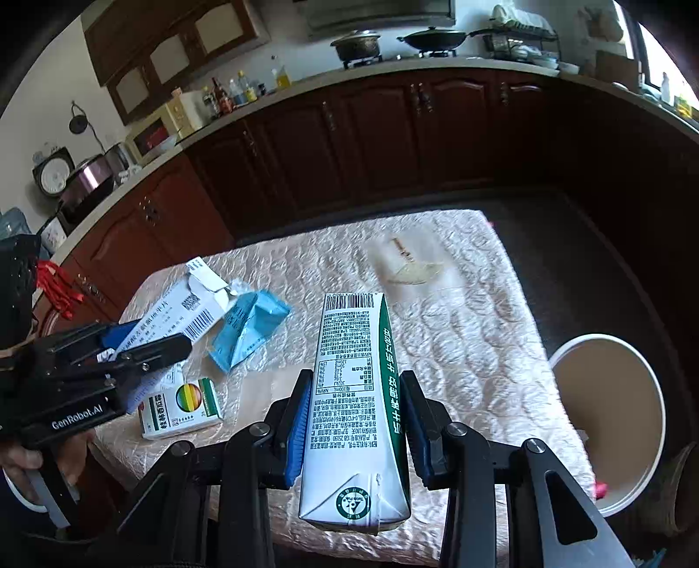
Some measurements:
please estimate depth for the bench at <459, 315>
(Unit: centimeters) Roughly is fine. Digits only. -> 28
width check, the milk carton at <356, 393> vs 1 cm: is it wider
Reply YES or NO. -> YES.
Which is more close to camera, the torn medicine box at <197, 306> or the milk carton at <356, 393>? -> milk carton
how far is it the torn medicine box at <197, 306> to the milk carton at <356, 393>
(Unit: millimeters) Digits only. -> 131
